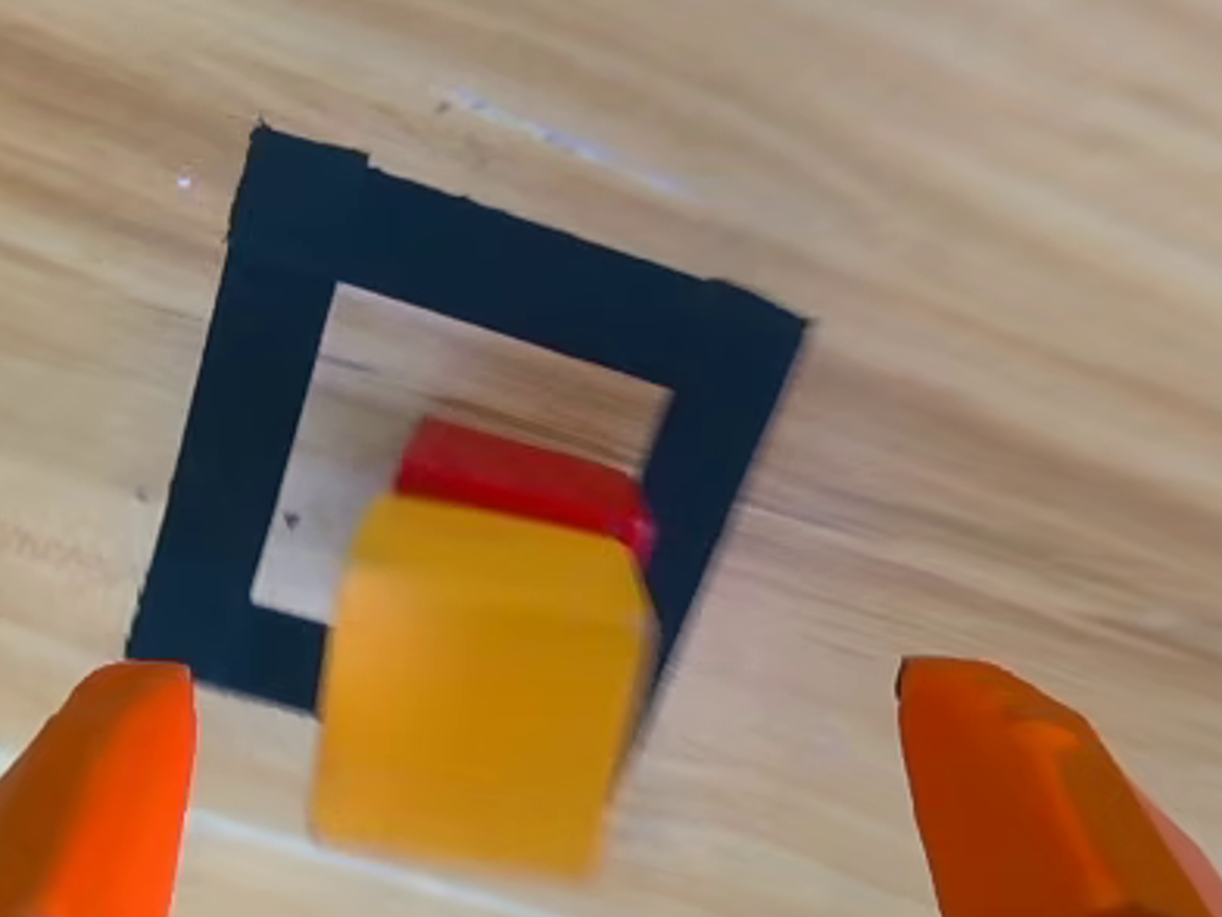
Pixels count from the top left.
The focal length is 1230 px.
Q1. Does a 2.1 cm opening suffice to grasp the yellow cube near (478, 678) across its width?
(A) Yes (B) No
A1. B

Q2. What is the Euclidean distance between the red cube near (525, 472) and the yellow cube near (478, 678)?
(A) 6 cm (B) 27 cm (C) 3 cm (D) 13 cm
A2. A

